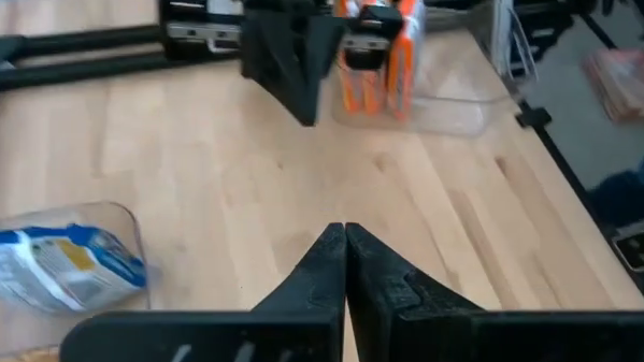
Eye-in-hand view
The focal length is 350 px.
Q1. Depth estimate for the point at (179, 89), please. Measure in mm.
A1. approx. 488 millimetres

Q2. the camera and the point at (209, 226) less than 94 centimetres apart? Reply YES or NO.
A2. YES

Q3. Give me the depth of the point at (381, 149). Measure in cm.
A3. approx. 47.6 centimetres

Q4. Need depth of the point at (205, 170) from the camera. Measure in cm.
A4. approx. 43.7 centimetres

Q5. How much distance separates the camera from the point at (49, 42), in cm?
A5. approx. 48.4 centimetres

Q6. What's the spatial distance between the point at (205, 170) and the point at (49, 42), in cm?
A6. approx. 30.5 centimetres

